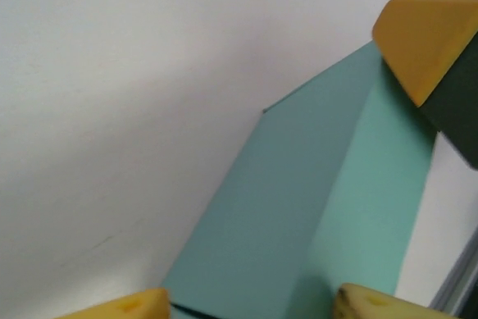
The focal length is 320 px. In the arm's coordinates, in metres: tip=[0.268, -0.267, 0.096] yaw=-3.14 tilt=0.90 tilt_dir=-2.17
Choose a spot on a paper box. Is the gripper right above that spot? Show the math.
Paper box: at (300, 234)
Going straight down, the gripper lands at: (253, 302)
Error right in the image: about 0.015 m
Error up in the image: about 0.020 m
Image right, in the arm's axes = (cos(yaw), sin(yaw)) = (cos(-3.14), sin(-3.14)) = (-1.000, -0.002)
Image up, in the arm's axes = (-sin(yaw), cos(yaw)) = (0.002, -1.000)
Move = error right * image right + error up * image up = 0.015 * (-1.000, -0.002) + 0.020 * (0.002, -1.000) = (-0.015, -0.020) m
Target = tip + move = (0.268, -0.267) + (-0.015, -0.020) = (0.253, -0.287) m
Length of the move = sqrt((-0.015)^2 + (-0.020)^2) = 0.025 m
Lined up (within 0.02 m)? 0.025 >= 0.02, so no
